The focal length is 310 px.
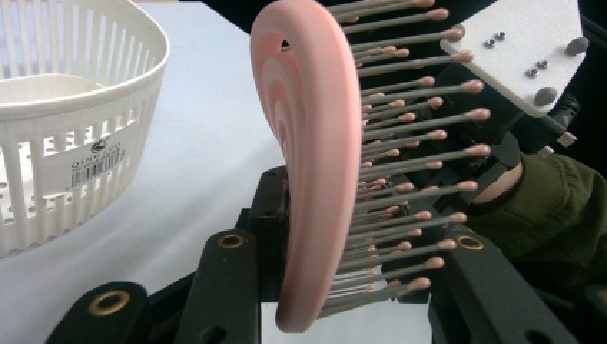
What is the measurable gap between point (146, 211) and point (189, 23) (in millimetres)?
353

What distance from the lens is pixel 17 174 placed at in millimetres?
126

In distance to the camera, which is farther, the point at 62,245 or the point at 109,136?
the point at 62,245

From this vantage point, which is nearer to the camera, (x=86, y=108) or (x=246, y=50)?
(x=86, y=108)

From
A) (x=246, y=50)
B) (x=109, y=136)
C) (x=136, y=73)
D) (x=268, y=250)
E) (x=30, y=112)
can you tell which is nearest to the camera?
(x=268, y=250)

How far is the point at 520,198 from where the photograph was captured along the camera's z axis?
23.4cm

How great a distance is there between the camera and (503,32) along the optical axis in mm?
135

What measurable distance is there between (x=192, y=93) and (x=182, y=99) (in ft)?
0.07

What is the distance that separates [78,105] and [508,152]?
0.709 feet

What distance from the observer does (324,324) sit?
0.22m

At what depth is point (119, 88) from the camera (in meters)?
0.14

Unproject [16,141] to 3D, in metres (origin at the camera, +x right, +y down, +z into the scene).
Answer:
(-0.108, -0.012, 0.116)

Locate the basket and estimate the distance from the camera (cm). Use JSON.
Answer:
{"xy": [63, 144], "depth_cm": 13.2}

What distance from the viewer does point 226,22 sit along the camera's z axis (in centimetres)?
52.8

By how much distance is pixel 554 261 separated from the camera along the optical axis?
0.26 m

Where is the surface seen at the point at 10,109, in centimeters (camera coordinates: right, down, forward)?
(-10.1, -2.2, 10.6)

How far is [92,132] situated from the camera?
14.2 centimetres

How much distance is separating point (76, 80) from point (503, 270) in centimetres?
28.4
